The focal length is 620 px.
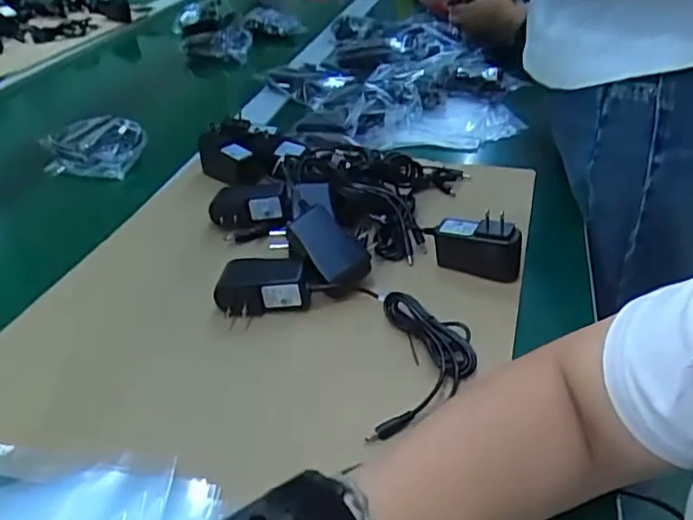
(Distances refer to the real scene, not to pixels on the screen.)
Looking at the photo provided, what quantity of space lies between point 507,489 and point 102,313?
409mm

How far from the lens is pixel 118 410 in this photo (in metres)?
0.636

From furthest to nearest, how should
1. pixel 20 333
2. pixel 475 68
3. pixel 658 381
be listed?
pixel 475 68 > pixel 20 333 > pixel 658 381

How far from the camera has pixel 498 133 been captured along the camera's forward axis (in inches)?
31.18

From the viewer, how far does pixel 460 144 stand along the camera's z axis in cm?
76.6

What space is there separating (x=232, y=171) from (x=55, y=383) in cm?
26.8

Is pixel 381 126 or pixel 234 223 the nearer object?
pixel 234 223

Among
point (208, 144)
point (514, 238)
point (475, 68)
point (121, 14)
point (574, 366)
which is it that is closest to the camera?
point (574, 366)

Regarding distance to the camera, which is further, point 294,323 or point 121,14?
point 121,14

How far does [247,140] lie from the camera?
69.0 cm

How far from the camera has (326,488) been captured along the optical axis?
0.278 meters

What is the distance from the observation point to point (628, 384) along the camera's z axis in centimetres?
28.7

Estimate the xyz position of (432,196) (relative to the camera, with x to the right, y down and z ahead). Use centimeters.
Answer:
(9.1, -6.7, 65.3)

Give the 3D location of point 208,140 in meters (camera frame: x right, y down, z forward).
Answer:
(-0.149, -0.129, 0.685)

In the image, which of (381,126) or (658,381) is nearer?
(658,381)

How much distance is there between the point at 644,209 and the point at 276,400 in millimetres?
400

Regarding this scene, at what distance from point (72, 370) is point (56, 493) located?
258 mm

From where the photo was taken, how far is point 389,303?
492 mm

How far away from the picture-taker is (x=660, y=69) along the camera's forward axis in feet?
1.639

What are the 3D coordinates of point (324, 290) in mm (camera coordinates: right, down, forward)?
(-17, 24, 504)

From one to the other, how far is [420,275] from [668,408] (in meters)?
0.290

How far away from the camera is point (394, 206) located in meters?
0.582

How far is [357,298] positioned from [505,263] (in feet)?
0.425
